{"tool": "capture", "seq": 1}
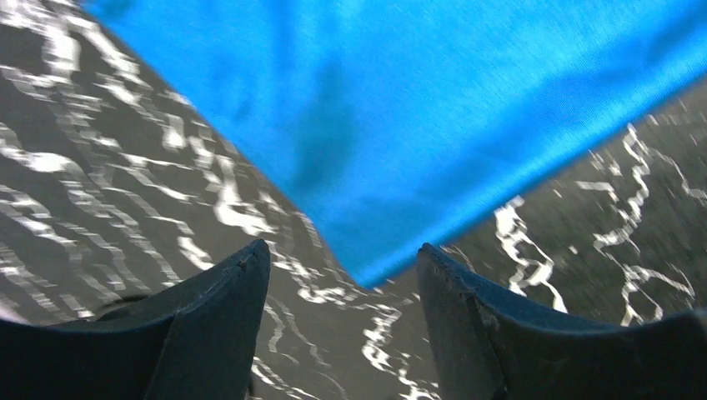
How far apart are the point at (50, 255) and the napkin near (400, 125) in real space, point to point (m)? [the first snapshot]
0.293 m
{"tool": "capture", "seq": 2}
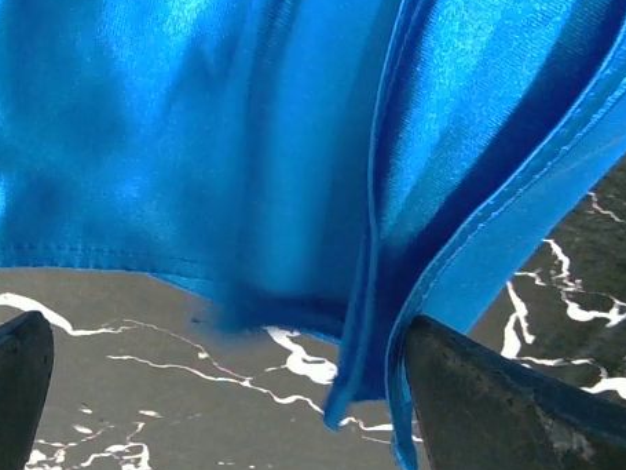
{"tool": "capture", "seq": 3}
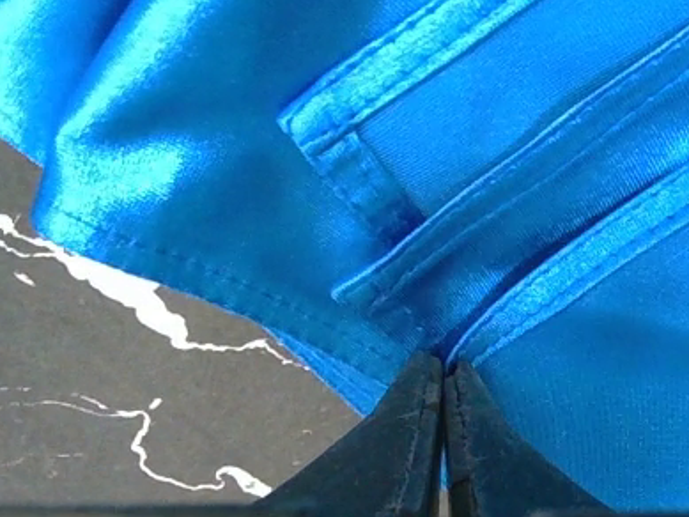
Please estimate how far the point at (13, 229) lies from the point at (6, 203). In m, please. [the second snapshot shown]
0.008 m
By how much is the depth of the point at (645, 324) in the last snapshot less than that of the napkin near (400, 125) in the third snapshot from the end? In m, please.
0.069 m
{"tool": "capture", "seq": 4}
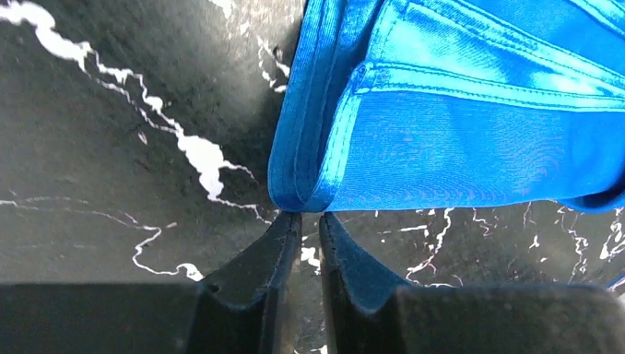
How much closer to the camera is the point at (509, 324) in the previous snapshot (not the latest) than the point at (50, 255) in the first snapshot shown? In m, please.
0.152 m
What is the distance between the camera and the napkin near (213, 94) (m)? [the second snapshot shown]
0.142 m
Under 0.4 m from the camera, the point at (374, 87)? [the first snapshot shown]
yes
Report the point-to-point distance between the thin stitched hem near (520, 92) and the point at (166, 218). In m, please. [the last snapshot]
0.150 m
